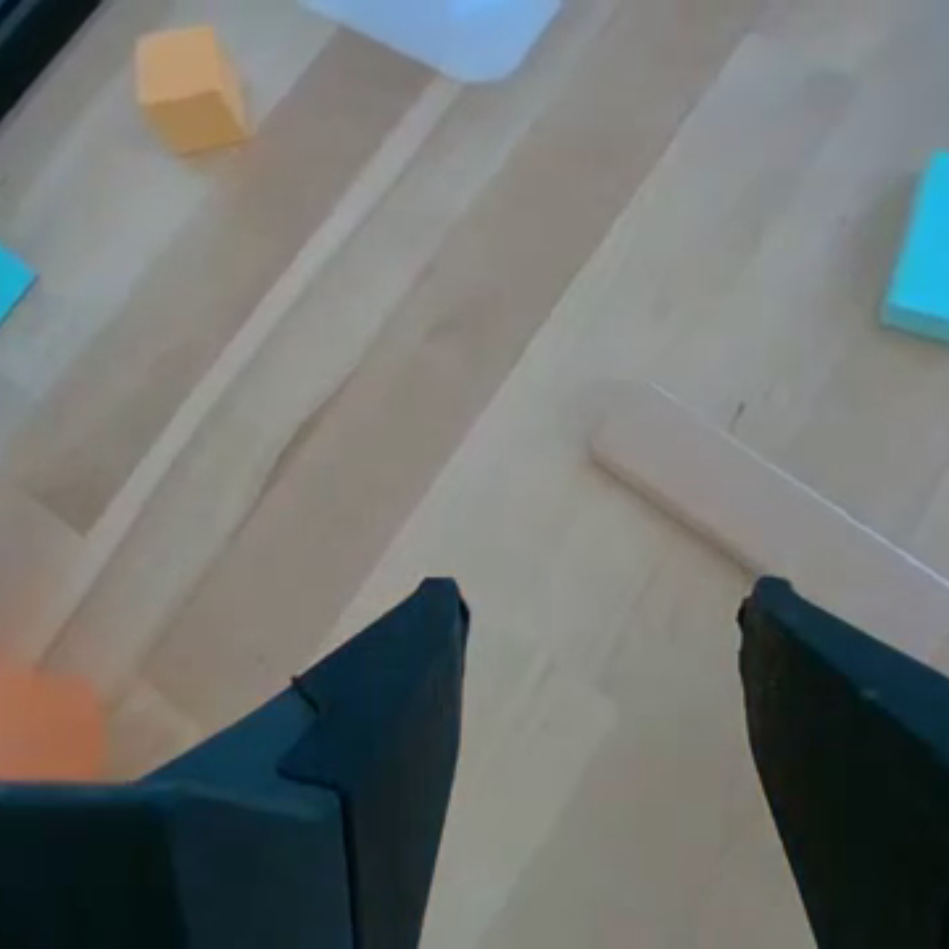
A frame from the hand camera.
**Is the 2 cm finger gap wide enough to fit the long wooden block at [773, 515]?
(1) Yes
(2) No**
2

**Without touching the camera, which way should the long wooden block at [773, 515] be moved sideways so that it's centred horizontally in the frame?
(1) right
(2) left**
2

